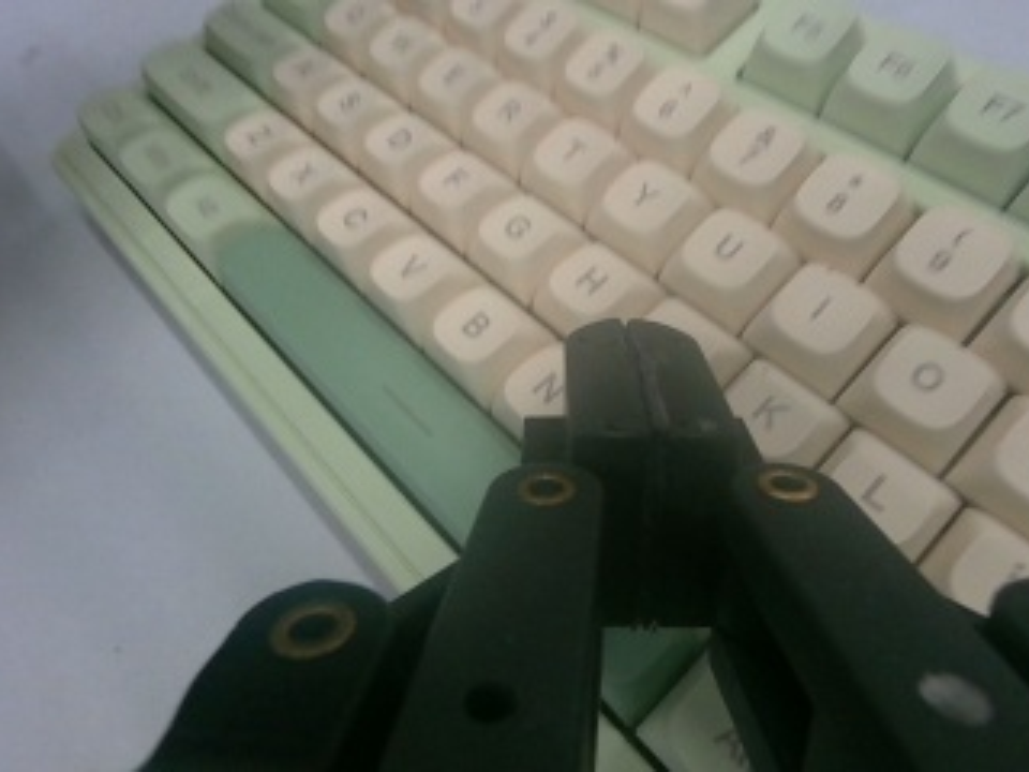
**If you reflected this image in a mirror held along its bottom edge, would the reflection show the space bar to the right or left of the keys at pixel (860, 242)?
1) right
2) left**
2

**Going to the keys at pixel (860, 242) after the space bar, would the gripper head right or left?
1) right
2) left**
1

